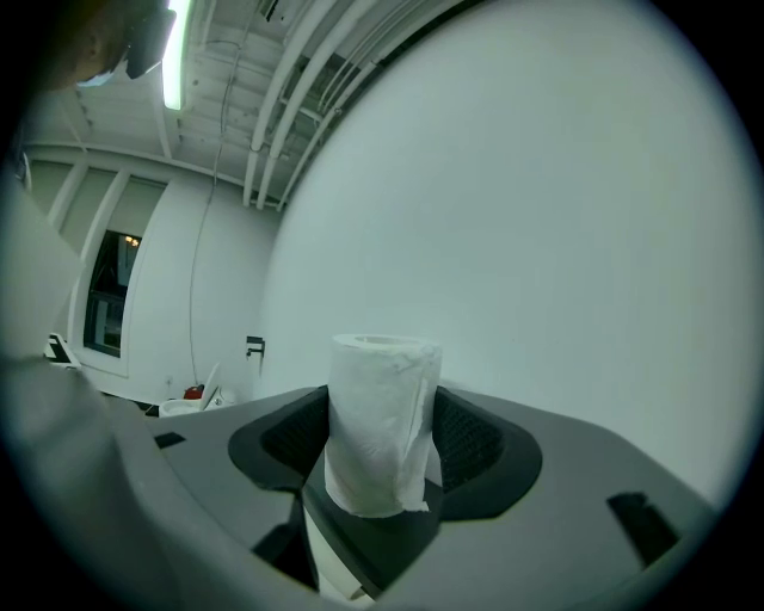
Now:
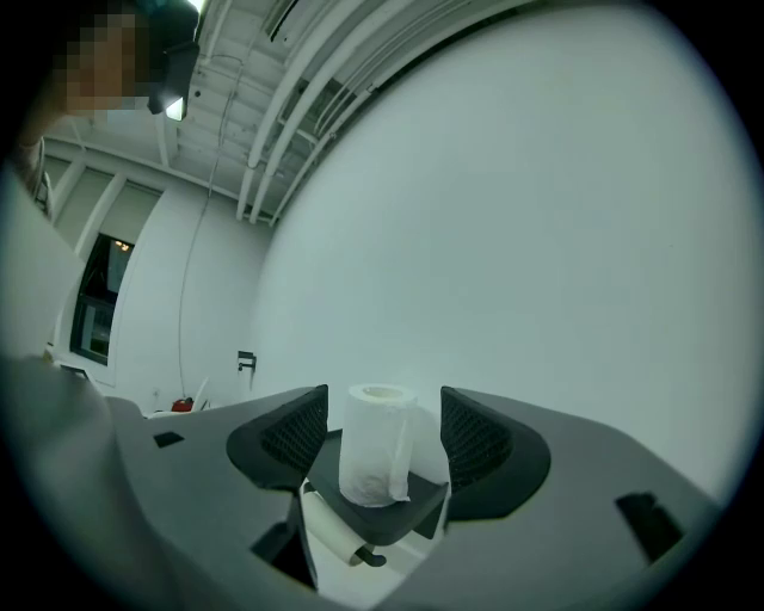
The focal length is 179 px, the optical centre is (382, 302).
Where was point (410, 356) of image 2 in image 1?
[437, 329]
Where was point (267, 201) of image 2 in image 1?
[273, 185]
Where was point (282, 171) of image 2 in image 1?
[286, 153]
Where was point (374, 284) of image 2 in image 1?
[387, 245]
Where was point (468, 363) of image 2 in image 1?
[525, 334]
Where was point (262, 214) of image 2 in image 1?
[268, 199]
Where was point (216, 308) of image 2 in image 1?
[226, 296]
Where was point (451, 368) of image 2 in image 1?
[500, 342]
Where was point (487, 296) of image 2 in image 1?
[546, 241]
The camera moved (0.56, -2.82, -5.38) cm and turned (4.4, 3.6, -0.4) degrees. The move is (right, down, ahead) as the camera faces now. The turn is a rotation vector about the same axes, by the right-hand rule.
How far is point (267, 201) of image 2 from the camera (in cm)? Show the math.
Same point in image 1: (273, 185)
Lens distortion: too large to triangulate
Depth ≈ 172.5 cm
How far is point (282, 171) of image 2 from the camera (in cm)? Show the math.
Same point in image 1: (286, 153)
Lens distortion: too large to triangulate
Depth ≈ 134.8 cm
